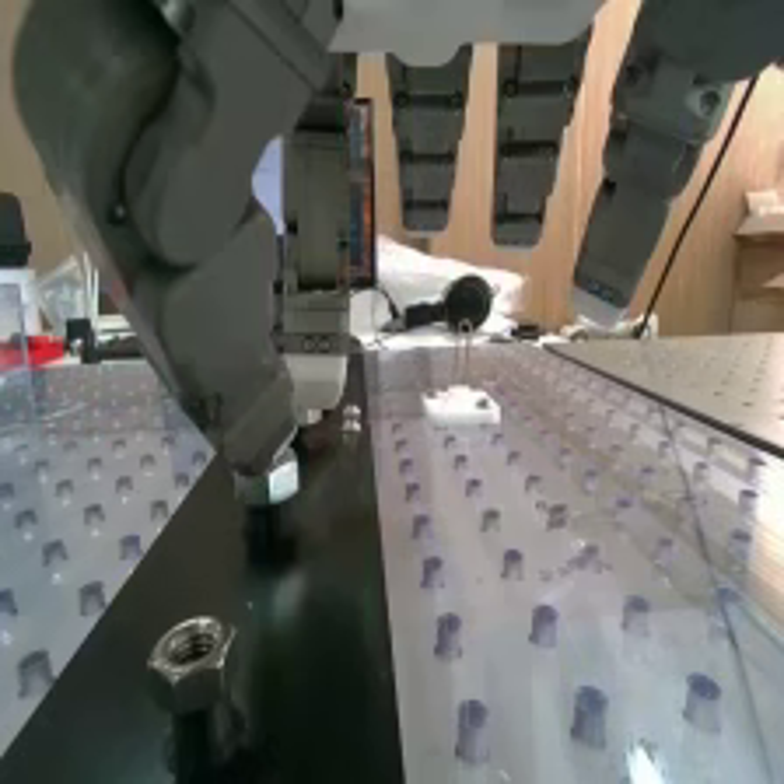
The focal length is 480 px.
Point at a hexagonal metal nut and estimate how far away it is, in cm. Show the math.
Position in the image: (190, 666)
Opposite edges: (148, 665), (232, 665)
Span in the image = 232 - 148 = 84 px
Real span ~ 1.3 cm
Depth = focal length * real span / span in the image = 480 * 1.3 / 84 = 7.4 cm
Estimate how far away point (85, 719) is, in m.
0.09
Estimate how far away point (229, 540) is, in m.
0.14
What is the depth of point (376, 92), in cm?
259.9
